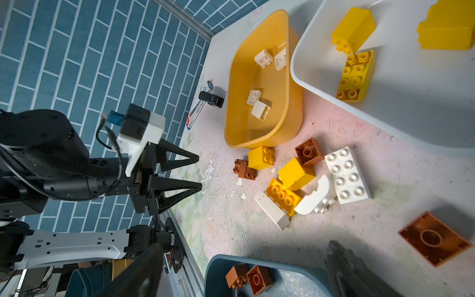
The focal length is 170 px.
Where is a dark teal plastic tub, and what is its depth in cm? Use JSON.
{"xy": [296, 281], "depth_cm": 24.5}
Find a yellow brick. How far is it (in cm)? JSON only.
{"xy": [296, 175], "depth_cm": 25.0}
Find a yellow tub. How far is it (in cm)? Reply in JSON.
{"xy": [248, 132], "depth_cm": 39.0}
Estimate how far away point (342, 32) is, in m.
0.242
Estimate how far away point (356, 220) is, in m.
0.208
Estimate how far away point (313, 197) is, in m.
0.223
